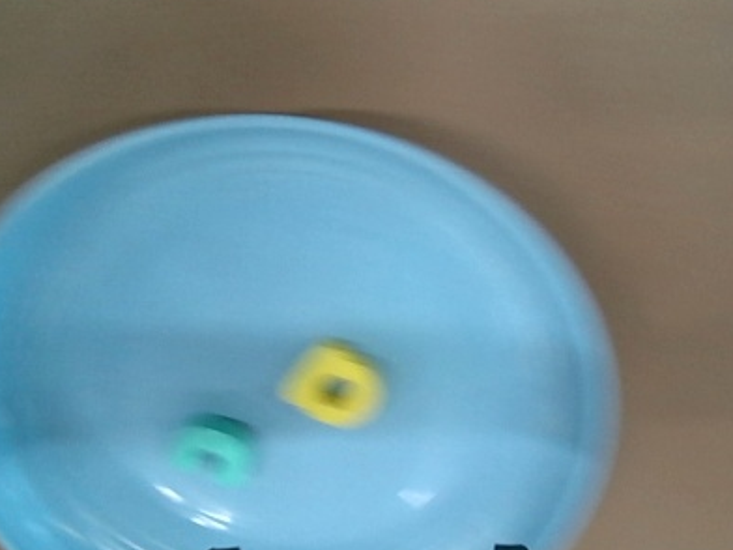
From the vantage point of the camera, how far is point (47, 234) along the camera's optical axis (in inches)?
8.17

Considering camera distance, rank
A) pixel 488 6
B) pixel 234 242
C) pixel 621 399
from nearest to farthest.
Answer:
1. pixel 488 6
2. pixel 234 242
3. pixel 621 399

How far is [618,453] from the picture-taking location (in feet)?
0.82

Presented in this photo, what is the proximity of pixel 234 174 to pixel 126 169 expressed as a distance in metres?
0.03

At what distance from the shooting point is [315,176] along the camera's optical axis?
208 millimetres

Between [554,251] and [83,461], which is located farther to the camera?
[83,461]

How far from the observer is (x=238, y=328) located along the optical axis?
22.9 cm

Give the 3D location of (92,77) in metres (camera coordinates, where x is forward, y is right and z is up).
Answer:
(0.204, -0.074, 0.053)

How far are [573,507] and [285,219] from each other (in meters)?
0.13

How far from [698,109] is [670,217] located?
0.03 m

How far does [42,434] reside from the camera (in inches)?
9.36

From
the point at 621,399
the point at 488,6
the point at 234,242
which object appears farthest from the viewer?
the point at 621,399

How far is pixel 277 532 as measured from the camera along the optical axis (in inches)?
10.24

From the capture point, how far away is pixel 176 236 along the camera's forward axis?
0.711 ft

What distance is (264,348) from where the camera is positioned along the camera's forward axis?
232 millimetres

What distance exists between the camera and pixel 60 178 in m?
0.19

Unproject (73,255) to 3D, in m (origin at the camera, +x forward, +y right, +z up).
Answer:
(0.216, -0.085, 0.005)

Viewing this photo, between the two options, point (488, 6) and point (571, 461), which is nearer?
point (488, 6)

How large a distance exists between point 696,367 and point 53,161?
21.2 centimetres

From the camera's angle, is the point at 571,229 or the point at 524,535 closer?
the point at 571,229

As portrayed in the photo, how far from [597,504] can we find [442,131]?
150 millimetres

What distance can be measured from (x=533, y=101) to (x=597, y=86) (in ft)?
0.06

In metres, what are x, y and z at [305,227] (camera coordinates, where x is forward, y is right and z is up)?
(0.215, -0.017, 0.014)
